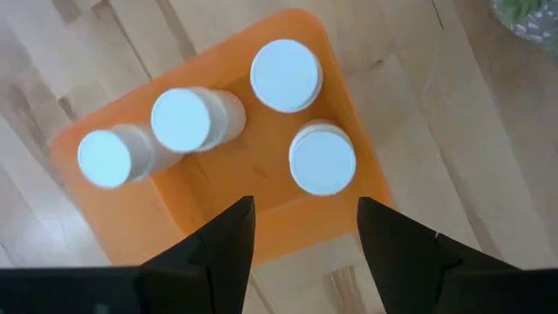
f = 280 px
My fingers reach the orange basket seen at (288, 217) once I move 5 mm to the left, 72 mm down and 112 mm forward.
